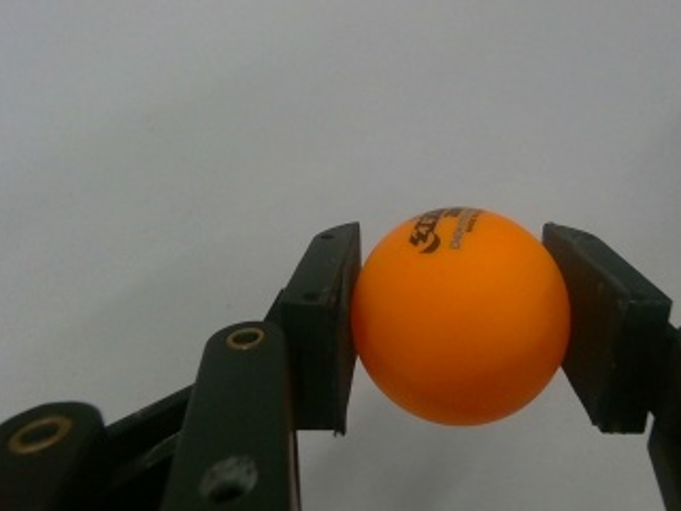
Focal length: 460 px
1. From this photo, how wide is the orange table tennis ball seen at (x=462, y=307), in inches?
Just about 1.6 inches.
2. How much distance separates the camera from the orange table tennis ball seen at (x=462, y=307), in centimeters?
The camera is 7.7 centimeters from the orange table tennis ball seen at (x=462, y=307).
